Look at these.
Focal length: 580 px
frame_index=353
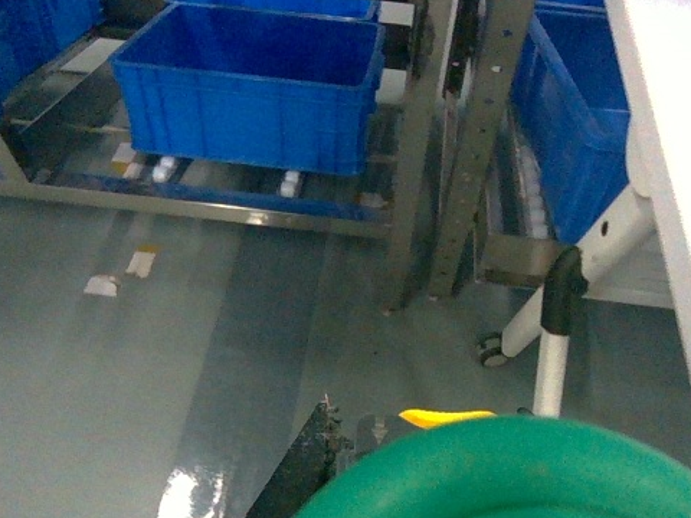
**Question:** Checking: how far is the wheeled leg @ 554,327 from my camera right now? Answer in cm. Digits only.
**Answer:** 68

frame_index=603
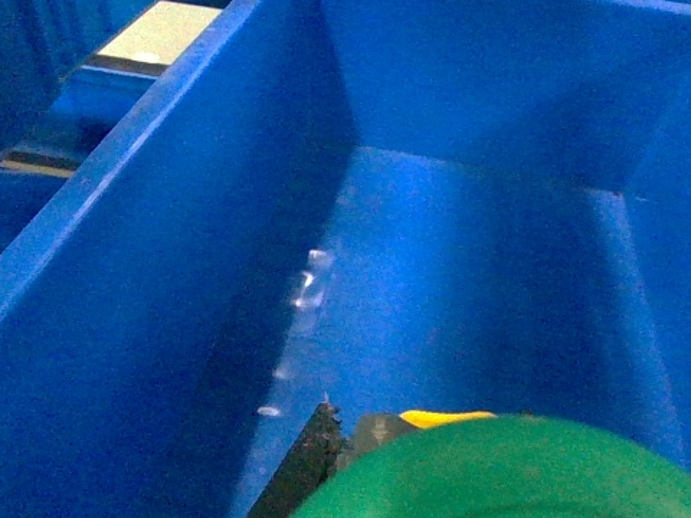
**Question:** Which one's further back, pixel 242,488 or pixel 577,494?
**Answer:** pixel 242,488

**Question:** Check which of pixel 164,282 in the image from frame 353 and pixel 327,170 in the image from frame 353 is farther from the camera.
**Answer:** pixel 164,282 in the image from frame 353

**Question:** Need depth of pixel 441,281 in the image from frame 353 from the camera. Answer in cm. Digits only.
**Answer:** 113

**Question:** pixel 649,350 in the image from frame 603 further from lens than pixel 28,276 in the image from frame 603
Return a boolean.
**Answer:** True

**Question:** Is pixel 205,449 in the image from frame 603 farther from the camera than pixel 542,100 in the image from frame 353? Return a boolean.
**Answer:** False

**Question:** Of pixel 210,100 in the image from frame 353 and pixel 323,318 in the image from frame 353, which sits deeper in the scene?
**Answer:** pixel 323,318 in the image from frame 353

